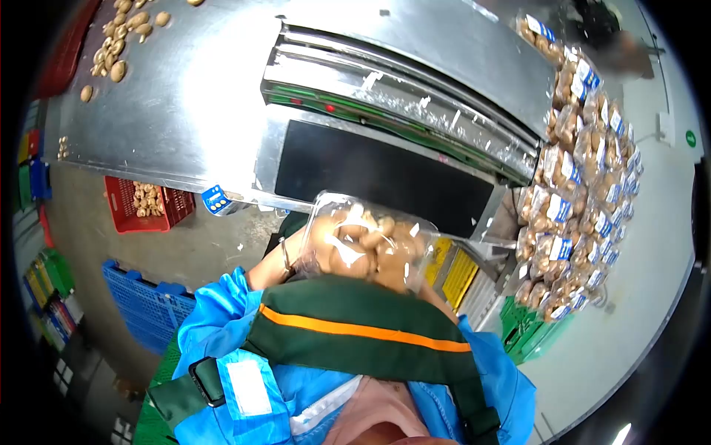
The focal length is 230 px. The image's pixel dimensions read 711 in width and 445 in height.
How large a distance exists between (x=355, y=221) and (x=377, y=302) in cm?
10.7

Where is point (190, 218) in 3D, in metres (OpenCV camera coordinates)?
(-1.161, 0.020, 1.205)

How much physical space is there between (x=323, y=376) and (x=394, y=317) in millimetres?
92

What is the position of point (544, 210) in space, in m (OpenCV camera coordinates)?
(0.473, -0.014, 0.457)

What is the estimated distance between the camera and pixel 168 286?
1.32m

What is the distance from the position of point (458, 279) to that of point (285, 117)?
1.58 meters

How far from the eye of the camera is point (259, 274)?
1.057ft

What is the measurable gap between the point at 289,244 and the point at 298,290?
0.461 ft

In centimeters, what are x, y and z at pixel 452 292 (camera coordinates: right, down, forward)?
(67.5, 58.2, 156.5)

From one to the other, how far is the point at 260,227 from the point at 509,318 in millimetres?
1639

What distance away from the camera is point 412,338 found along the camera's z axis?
19.1cm

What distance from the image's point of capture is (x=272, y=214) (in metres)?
1.31

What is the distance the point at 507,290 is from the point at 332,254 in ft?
2.61

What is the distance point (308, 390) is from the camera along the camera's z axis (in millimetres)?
133

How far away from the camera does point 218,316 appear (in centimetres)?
24.4

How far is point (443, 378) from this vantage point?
16.6 centimetres

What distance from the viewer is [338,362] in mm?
162

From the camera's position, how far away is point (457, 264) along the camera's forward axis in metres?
1.57
